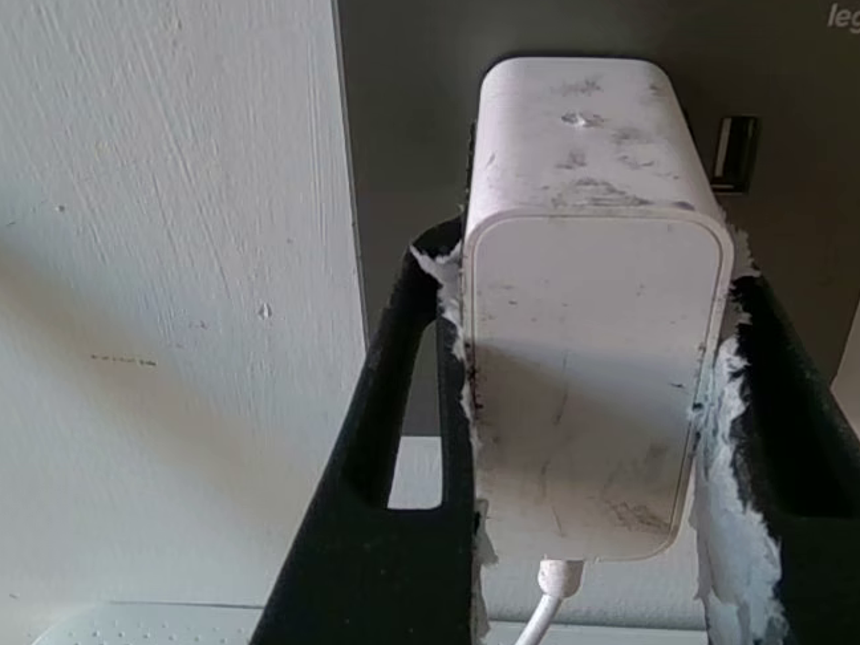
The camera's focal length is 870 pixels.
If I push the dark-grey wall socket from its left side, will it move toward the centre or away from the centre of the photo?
away from the centre

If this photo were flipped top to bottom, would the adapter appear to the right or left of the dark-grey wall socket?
left

